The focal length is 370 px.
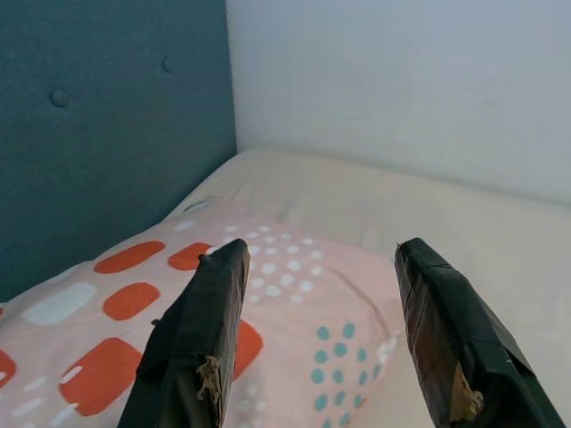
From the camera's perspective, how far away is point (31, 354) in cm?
28.3

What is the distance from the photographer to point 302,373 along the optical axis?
306 millimetres

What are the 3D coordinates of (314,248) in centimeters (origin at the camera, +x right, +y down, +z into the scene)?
(3.2, 3.8, 40.3)

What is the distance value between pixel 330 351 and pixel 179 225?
0.231m

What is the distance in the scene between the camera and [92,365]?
0.278 meters

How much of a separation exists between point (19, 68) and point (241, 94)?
495 mm

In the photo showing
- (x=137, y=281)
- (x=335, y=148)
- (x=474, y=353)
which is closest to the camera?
(x=474, y=353)

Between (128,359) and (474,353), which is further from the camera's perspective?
(128,359)

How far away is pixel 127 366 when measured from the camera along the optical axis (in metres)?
0.279

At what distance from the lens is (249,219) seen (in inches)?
17.45

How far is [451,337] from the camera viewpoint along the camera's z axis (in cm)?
6.9

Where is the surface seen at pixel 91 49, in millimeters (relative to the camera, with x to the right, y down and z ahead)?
(-251, -213, 472)

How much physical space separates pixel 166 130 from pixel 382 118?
0.434 m

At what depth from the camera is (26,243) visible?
1.454 feet

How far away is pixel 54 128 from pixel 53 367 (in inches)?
11.76

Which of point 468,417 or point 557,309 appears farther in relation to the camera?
point 557,309

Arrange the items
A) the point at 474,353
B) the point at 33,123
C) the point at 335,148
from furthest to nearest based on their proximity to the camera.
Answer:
1. the point at 335,148
2. the point at 33,123
3. the point at 474,353

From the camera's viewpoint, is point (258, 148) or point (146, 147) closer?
point (146, 147)

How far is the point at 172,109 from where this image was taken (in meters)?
0.645

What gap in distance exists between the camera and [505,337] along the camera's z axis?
0.066 metres

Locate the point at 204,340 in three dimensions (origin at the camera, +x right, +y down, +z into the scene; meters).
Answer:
(-0.015, 0.023, 0.066)

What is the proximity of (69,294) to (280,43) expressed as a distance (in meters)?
0.629

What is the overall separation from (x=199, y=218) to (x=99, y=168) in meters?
0.187
